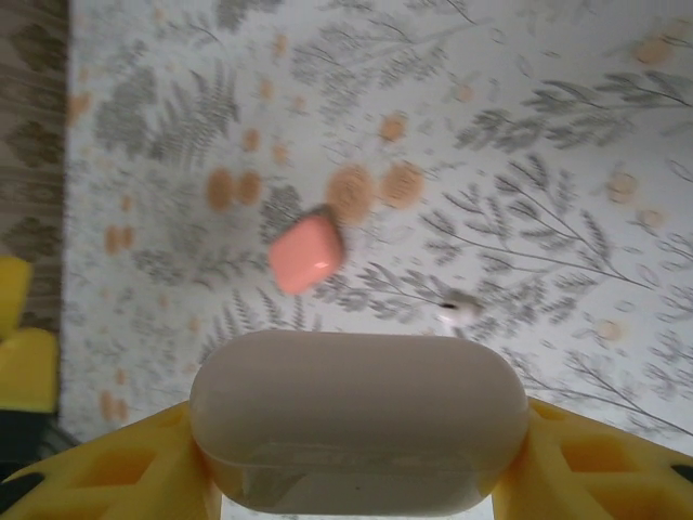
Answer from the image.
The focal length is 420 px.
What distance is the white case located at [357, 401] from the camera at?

The camera is separated from the white case located at [357, 401] by 6.4 cm.

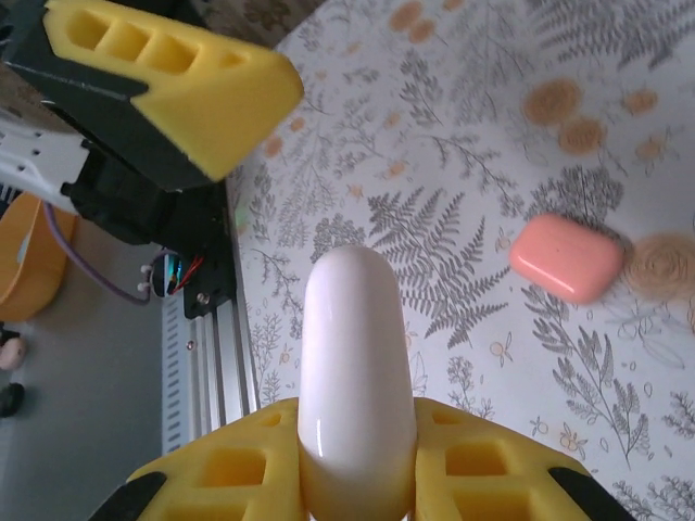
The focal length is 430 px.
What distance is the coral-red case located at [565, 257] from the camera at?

The camera is separated from the coral-red case located at [565, 257] by 24.8 cm.

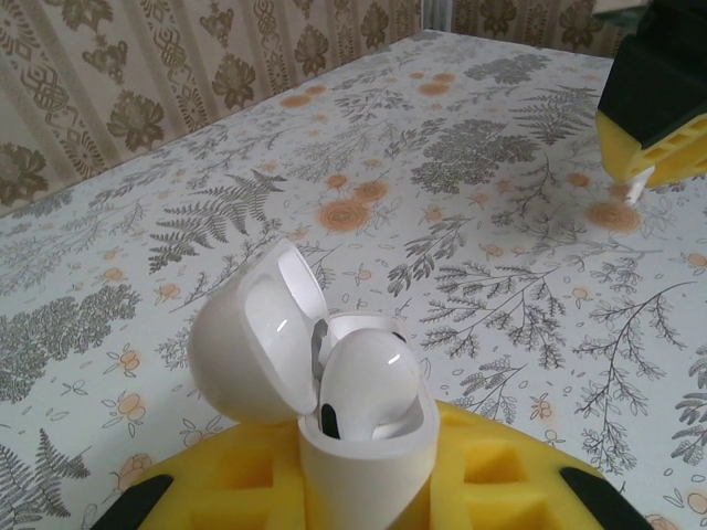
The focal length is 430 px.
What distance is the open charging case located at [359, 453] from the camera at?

The camera is separated from the open charging case located at [359, 453] by 5.6 cm.

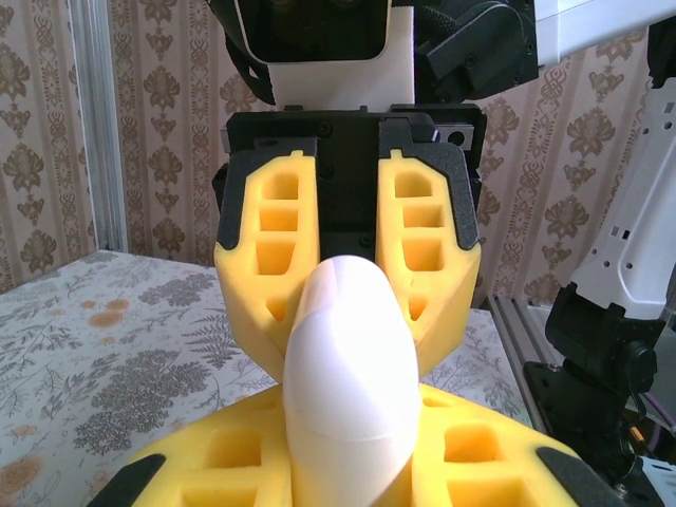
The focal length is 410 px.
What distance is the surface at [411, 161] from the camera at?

The camera is separated from the surface at [411, 161] by 12.2 cm.

